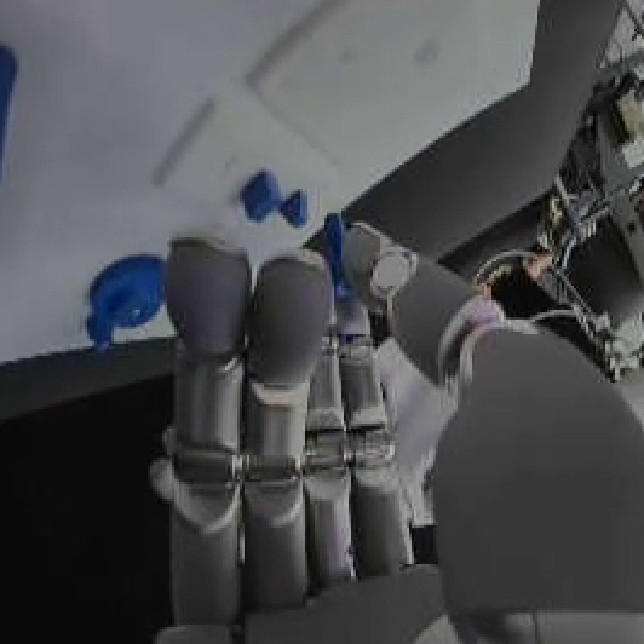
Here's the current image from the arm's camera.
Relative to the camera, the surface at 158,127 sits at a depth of 0.145m.
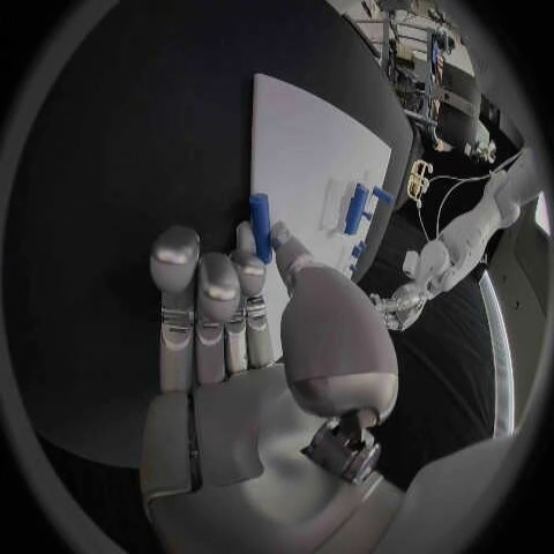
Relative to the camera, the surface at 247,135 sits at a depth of 0.091m.
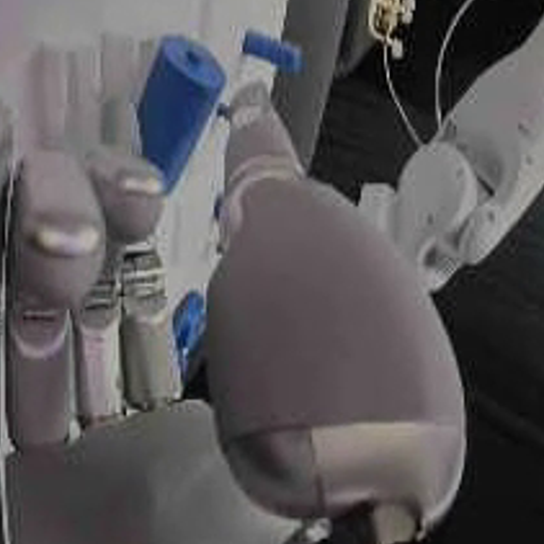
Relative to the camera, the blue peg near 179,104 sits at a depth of 0.137m.
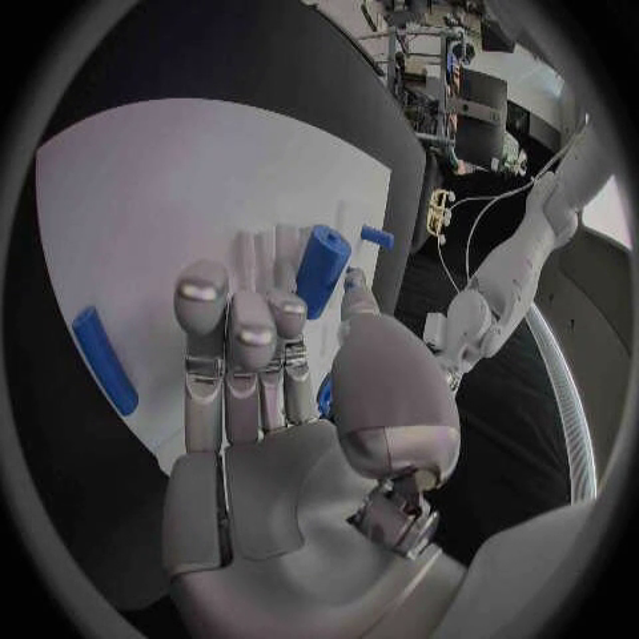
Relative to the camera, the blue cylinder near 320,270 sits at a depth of 0.131m.
